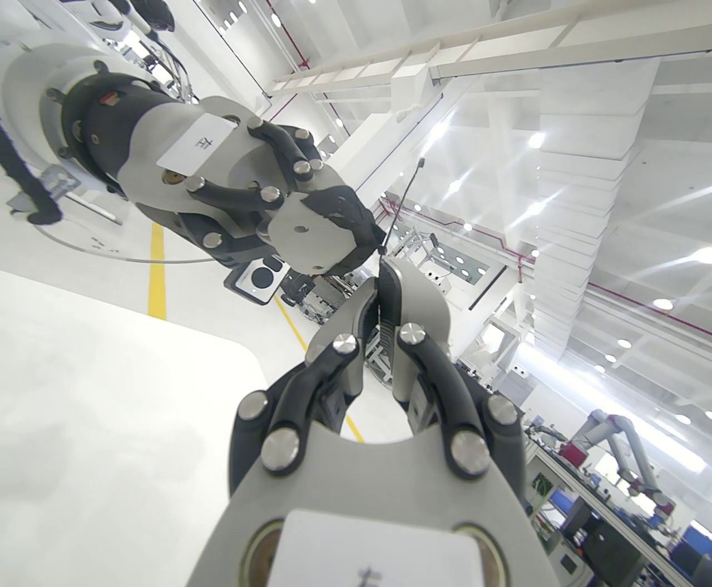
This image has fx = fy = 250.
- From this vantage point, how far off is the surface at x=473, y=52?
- 310 centimeters.
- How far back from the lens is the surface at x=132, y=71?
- 14 centimeters.
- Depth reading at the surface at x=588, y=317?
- 553 centimeters.
